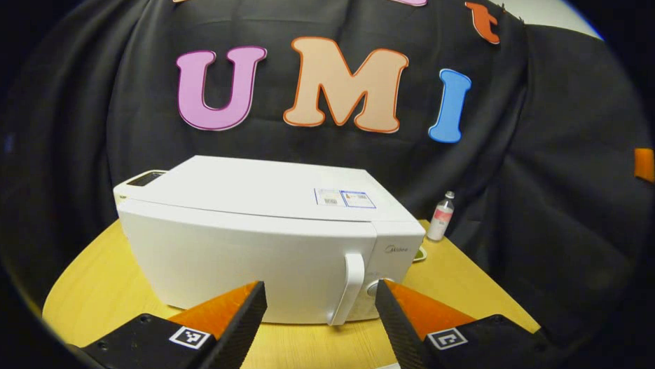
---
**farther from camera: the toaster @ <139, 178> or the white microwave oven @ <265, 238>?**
The toaster.

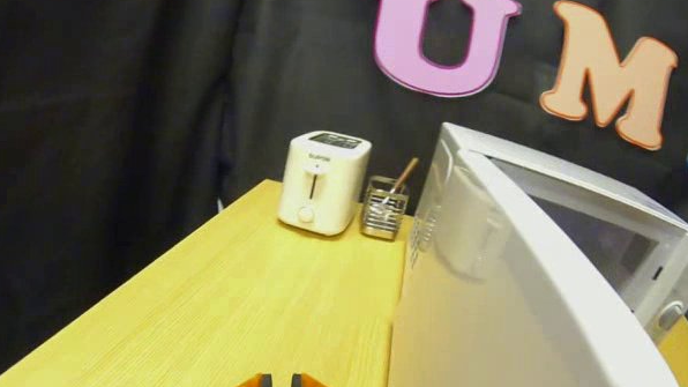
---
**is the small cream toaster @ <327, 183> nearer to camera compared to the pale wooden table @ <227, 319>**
Nope.

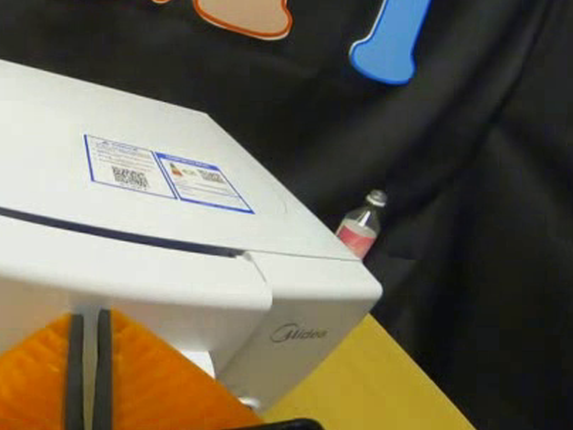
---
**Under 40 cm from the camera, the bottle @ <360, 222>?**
Nope.

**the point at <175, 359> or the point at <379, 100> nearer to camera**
The point at <175, 359>.

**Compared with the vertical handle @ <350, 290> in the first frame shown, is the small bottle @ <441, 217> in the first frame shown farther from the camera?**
Yep.

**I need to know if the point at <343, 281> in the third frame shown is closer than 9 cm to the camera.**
Nope.

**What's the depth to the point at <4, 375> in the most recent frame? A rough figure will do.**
9 cm.

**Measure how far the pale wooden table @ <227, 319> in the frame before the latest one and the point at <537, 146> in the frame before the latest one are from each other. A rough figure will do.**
69 cm.

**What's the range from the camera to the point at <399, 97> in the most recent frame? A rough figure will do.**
69 cm.

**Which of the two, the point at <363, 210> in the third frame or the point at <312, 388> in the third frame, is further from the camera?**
The point at <363, 210> in the third frame.

